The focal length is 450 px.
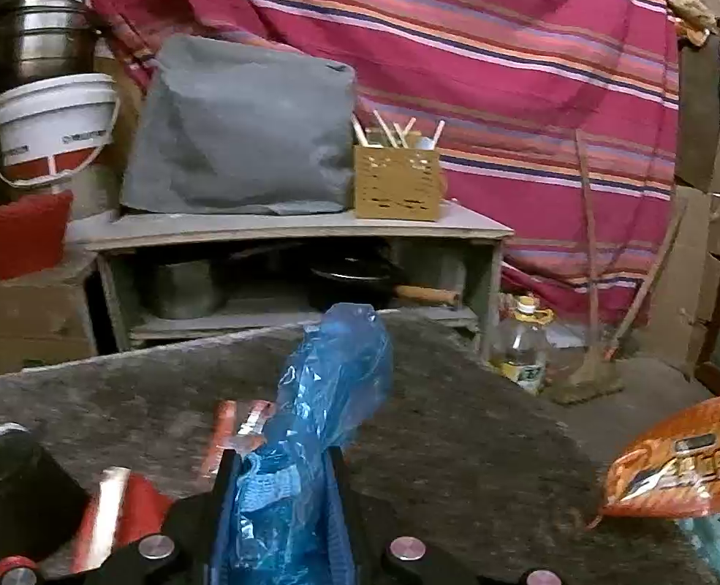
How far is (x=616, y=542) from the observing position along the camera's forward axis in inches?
8.61

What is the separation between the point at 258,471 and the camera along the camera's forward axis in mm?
102

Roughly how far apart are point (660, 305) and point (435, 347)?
1.526 metres

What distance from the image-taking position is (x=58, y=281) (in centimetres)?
59.5

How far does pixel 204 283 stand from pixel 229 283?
0.090 m

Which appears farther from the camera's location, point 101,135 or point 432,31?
point 432,31

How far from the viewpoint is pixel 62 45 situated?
0.718m

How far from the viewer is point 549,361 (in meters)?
1.396

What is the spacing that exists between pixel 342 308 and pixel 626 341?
5.551 ft

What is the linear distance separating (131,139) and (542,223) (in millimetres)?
1145

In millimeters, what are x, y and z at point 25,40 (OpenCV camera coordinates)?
(-663, -581, 656)

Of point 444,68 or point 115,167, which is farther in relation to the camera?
point 444,68

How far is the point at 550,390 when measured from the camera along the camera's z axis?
130.3cm

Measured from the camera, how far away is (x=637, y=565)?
0.651 feet

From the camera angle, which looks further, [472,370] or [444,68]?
[444,68]

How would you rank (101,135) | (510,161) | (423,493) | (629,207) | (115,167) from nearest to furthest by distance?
1. (423,493)
2. (101,135)
3. (115,167)
4. (510,161)
5. (629,207)

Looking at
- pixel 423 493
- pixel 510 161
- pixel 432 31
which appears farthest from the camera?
pixel 510 161

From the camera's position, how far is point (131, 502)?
0.596ft

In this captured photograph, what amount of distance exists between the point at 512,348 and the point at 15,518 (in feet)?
3.714

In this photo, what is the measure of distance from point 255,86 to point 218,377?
1.944ft

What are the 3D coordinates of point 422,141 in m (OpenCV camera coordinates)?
(0.126, -0.290, 0.832)

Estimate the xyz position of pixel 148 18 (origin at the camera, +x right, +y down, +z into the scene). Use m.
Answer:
(-0.490, -0.725, 0.908)

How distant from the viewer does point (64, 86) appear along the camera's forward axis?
0.715 meters
